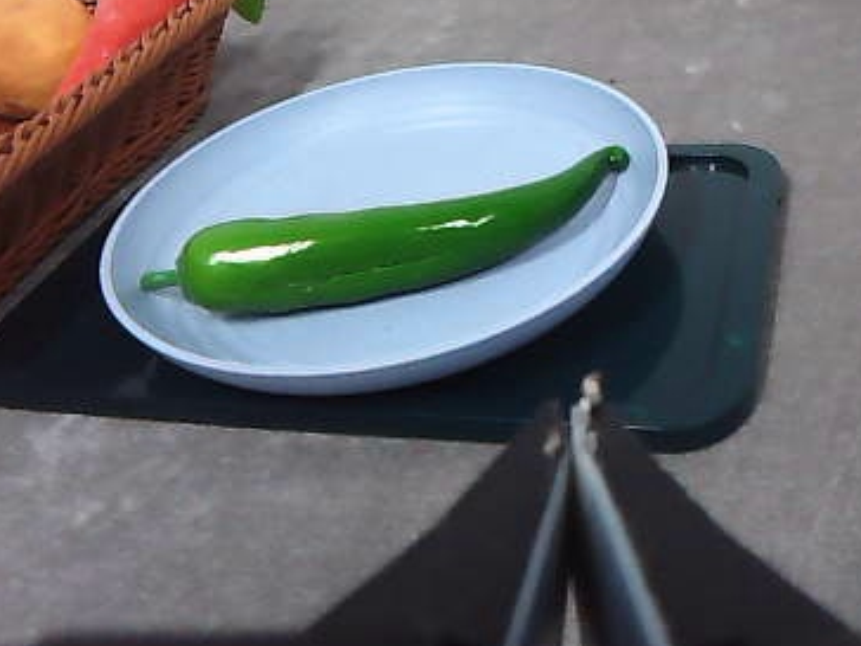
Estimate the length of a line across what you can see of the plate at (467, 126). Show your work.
Real span ≈ 19.1 cm
Edges: (108, 305), (666, 156)
Apparent span = √((666 - 108)² + (305 - 156)²) = 578 px
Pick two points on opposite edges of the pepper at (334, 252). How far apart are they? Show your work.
Real span ≈ 15.4 cm
Edges: (146, 290), (582, 204)
Apparent span = √((582 - 146)² + (290 - 204)²) = 444 px
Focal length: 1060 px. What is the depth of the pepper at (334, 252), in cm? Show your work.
Depth = focal length × real span / apparent span = 1060 × 15.4 / 444 = 36.8 cm
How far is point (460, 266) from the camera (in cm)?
36.4
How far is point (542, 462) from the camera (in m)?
0.109
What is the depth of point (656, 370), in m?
0.323
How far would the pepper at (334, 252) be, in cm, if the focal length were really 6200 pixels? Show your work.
Depth = focal length × real span / apparent span = 6200 × 15.4 / 444 = 215.0 cm
